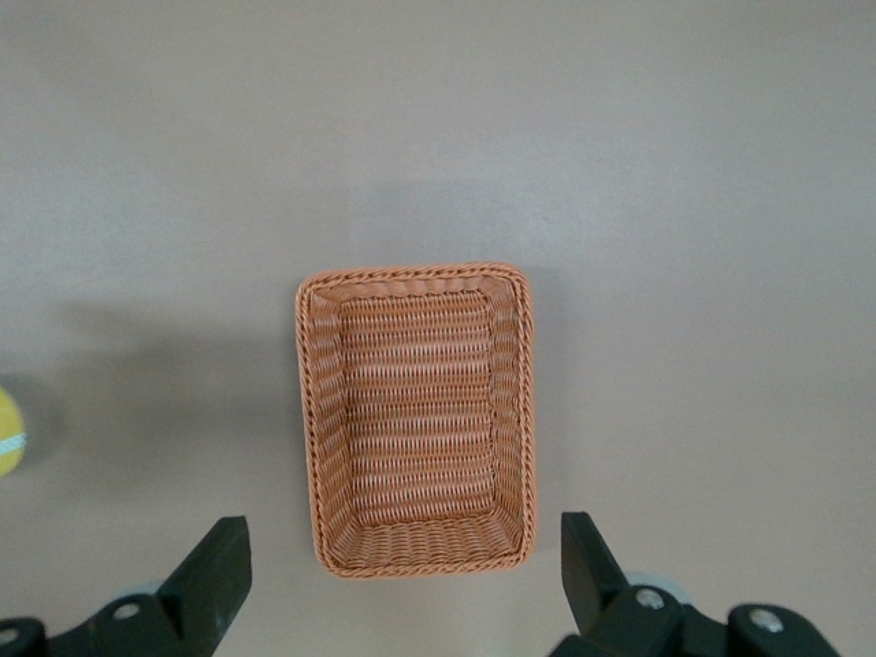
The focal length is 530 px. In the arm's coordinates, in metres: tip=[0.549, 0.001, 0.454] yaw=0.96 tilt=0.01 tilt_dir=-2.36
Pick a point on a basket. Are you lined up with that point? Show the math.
Basket: at (415, 355)
Spot straight below the gripper: (431, 338)
Error right in the picture ≈ -0.019 m
Error up in the picture ≈ -0.020 m
Picture right, in the arm's axes = (cos(yaw), sin(yaw)) = (cos(0.96), sin(0.96)) = (0.574, 0.819)
Picture up, in the arm's axes = (-sin(yaw), cos(yaw)) = (-0.819, 0.574)
Move = error right × picture right + error up × picture up = -0.019 × (0.574, 0.819) + (-0.020) × (-0.819, 0.574) = (0.005, -0.027) m
New position = tip + move = (0.549, 0.001) + (0.005, -0.027) = (0.554, -0.026) m
Length of the move = √(0.005² + (-0.027)²) = 0.027 m
Lined up (within 0.02 m)? 0.027 ≥ 0.02, so no
